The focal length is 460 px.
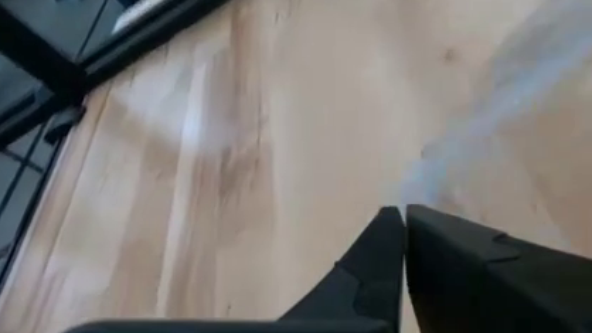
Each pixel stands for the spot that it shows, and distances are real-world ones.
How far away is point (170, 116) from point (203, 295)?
0.204 metres

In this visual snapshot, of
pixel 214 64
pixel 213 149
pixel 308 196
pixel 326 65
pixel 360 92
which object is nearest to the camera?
pixel 308 196

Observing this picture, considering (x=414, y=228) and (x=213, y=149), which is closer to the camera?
(x=414, y=228)

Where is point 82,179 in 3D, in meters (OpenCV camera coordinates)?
(-0.195, 0.011, 0.455)

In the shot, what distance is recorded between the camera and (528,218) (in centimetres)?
18.0

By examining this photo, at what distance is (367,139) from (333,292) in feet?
0.666

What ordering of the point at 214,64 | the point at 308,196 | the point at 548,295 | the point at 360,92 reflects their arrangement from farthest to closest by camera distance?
the point at 214,64 → the point at 360,92 → the point at 308,196 → the point at 548,295

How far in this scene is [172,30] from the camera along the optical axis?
1.766ft

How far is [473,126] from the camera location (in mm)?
224

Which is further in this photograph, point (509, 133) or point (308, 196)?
point (308, 196)

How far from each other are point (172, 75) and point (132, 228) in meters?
0.187

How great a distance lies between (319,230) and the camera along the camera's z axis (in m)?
0.246

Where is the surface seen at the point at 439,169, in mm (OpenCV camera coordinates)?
(72, 1, 221)

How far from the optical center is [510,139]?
20.6 centimetres

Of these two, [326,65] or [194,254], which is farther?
[326,65]

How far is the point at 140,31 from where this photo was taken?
55.9cm

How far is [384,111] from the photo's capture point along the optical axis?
268 millimetres

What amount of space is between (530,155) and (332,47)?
0.607 feet

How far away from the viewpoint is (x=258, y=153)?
0.317 meters

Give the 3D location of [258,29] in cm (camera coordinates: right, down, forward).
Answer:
(-3.4, -12.9, 43.1)

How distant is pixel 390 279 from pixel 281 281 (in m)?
0.179

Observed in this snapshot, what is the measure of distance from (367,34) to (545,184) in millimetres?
183

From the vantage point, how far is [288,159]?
0.296m
